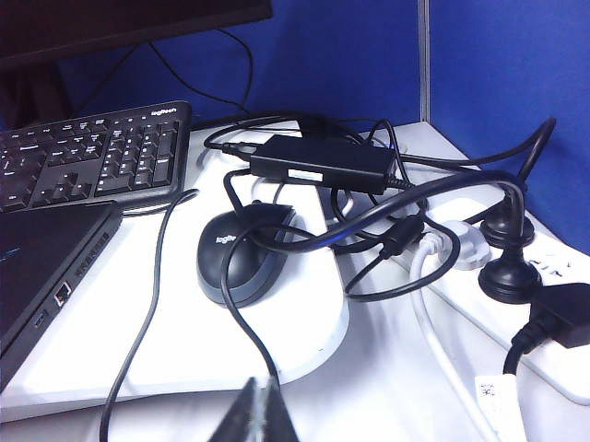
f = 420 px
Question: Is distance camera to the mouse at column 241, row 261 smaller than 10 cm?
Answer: No

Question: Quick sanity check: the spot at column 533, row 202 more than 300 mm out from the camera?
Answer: Yes

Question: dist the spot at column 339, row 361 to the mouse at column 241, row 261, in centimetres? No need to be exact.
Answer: That's roughly 9 cm.

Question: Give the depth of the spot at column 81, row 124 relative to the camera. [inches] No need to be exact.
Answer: The depth is 19 in.

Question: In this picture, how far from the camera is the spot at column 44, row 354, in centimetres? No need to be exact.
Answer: The spot at column 44, row 354 sits about 25 cm away.

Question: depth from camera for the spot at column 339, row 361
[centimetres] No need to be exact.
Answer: 27 cm or so.

